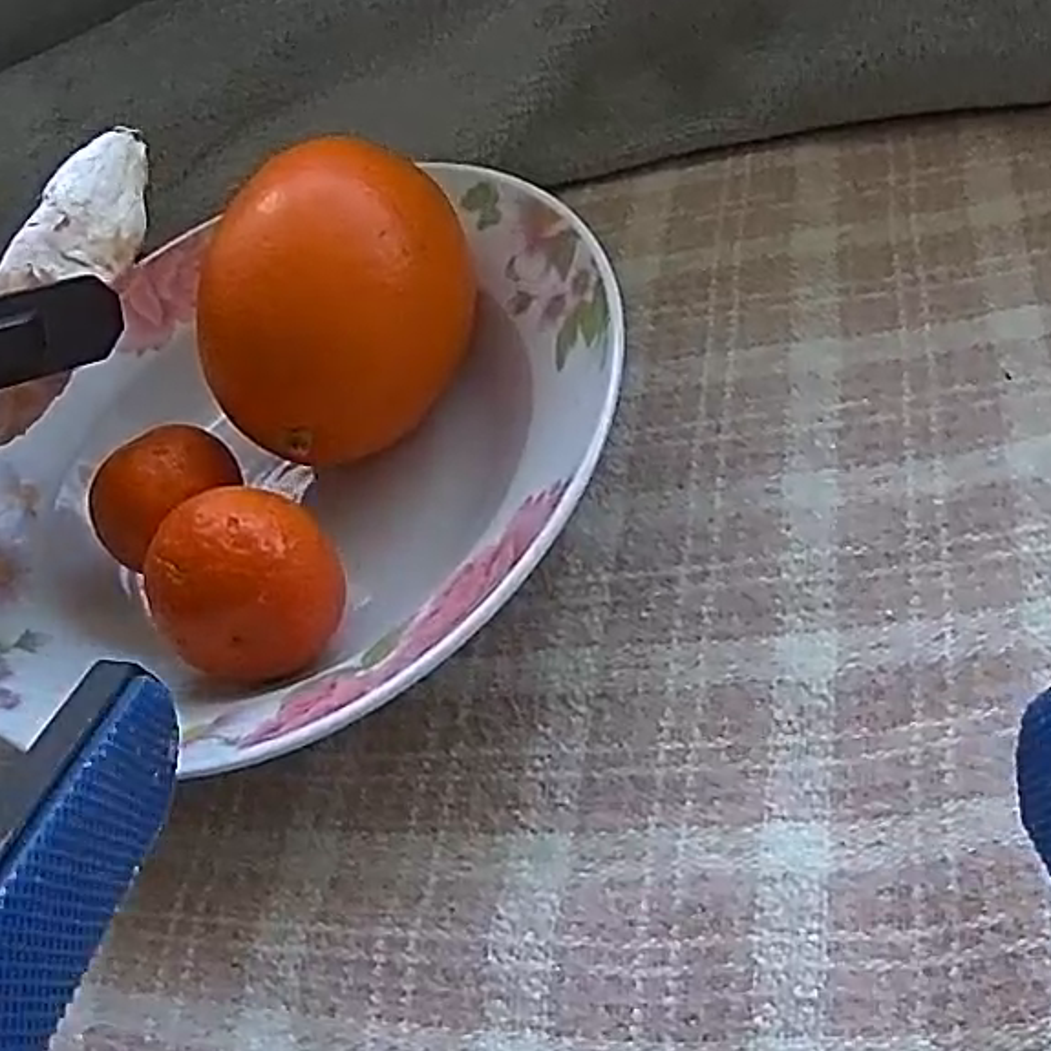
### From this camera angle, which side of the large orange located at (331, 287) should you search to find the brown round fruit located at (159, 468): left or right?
left

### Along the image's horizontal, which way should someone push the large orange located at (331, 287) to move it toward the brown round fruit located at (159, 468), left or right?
left

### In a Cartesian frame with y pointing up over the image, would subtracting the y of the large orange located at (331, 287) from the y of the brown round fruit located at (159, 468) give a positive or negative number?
negative

